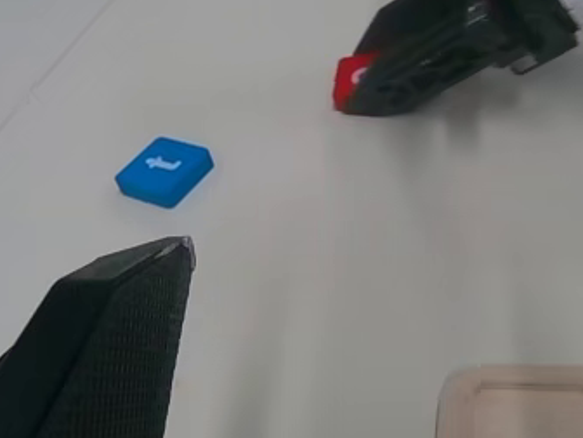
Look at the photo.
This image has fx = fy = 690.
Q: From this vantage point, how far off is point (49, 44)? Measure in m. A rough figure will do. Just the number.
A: 0.48
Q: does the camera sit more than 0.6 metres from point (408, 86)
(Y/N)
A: N.
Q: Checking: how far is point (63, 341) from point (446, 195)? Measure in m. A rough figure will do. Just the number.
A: 0.23
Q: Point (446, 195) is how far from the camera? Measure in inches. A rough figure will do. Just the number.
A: 11
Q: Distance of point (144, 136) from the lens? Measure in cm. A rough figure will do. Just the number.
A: 36
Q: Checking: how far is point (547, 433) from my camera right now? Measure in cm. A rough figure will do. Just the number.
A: 19
